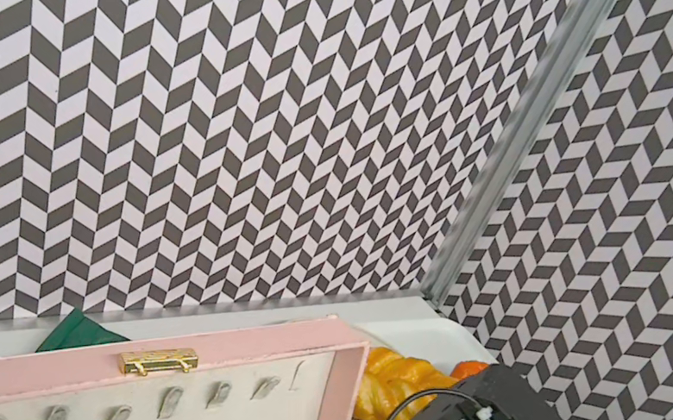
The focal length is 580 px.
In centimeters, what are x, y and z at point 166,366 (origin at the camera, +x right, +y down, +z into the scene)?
(-7.0, 6.2, 23.0)

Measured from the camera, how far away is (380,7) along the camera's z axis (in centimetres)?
62.4

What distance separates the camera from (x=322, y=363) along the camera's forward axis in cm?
30.6

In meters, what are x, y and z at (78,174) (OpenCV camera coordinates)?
(-0.237, -0.032, 0.511)

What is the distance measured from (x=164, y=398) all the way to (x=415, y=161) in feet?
1.868

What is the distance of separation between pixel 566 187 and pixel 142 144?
0.536m

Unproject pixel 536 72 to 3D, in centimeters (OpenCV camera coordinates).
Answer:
(22.8, -14.8, 82.4)

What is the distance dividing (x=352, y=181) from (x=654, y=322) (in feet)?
1.173

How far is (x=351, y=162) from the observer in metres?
0.708

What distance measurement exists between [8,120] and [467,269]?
677 mm

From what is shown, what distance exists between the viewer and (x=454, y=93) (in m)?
0.753

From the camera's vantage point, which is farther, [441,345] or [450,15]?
[441,345]

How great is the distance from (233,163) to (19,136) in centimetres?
21.9

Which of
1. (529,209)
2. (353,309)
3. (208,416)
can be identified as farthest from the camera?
(529,209)

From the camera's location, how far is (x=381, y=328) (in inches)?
30.34

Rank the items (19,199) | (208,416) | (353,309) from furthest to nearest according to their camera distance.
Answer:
(353,309) → (19,199) → (208,416)

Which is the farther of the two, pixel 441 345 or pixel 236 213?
pixel 441 345

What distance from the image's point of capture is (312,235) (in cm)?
73.2

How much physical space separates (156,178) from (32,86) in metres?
0.147

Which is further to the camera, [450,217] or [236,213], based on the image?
[450,217]

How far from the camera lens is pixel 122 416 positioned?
23.6cm

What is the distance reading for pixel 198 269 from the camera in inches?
25.60

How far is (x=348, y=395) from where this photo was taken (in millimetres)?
313
